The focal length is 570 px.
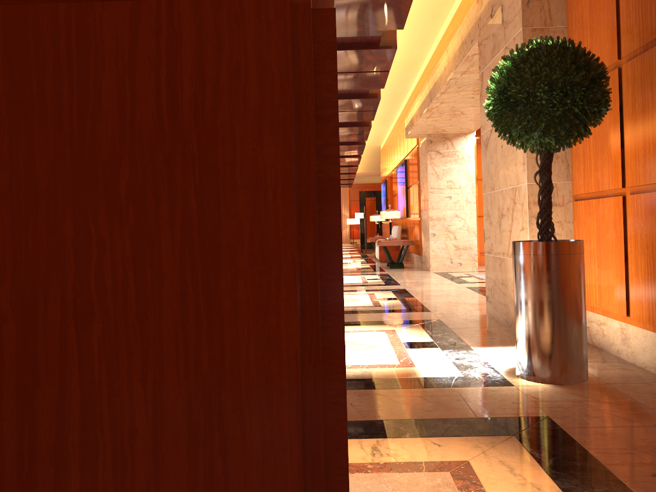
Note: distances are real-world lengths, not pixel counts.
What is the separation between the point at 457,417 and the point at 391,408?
328mm

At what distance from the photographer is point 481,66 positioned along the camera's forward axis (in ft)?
18.3

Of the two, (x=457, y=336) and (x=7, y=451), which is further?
(x=457, y=336)

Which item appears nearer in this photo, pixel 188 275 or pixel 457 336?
pixel 188 275

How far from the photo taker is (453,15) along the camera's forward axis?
8489mm

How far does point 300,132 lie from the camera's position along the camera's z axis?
23.1 inches

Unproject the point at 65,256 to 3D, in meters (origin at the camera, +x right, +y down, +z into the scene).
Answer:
(-0.26, 0.03, 0.57)

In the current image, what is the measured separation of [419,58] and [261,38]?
36.5ft

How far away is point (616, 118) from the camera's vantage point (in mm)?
3577

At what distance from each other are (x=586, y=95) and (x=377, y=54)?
5125mm

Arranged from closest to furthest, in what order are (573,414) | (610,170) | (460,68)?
(573,414) → (610,170) → (460,68)

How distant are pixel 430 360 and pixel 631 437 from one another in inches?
60.9

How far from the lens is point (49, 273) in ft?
1.87

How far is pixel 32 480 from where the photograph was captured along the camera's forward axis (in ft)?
1.86

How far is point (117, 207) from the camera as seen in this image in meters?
0.57

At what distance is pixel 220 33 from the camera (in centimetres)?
57

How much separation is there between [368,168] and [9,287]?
30.7m

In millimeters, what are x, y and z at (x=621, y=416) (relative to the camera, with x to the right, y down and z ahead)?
(1329, 877, 2574)

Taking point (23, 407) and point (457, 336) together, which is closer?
point (23, 407)

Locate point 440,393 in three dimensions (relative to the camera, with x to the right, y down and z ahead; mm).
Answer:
(596, 903, 3008)

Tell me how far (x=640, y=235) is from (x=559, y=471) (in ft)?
6.05

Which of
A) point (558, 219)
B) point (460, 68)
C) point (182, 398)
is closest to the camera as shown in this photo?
point (182, 398)

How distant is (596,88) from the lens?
119 inches
